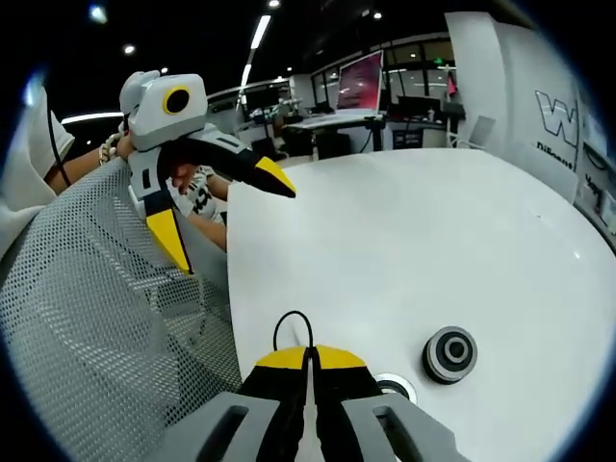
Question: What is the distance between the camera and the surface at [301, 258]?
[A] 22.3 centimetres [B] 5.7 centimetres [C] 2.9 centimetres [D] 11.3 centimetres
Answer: [A]

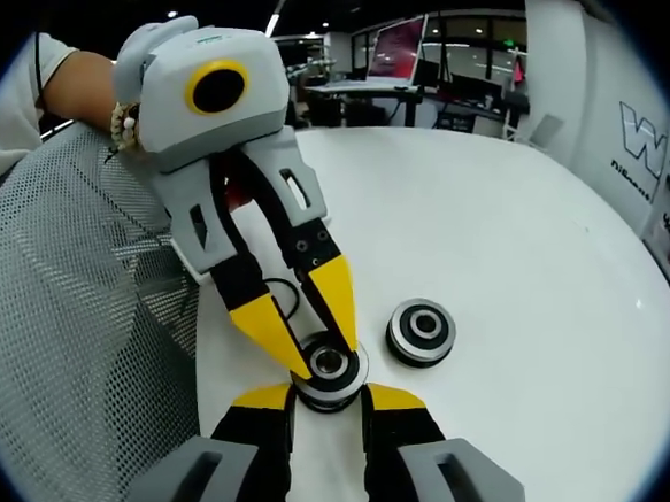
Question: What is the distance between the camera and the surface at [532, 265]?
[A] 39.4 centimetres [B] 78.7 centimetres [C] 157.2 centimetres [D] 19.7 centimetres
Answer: [D]

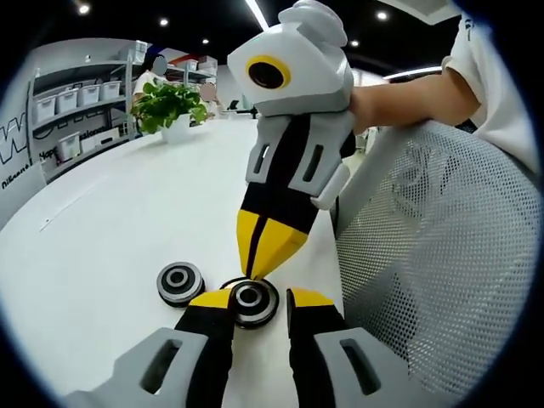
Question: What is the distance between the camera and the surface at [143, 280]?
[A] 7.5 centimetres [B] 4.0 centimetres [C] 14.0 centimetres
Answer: [C]

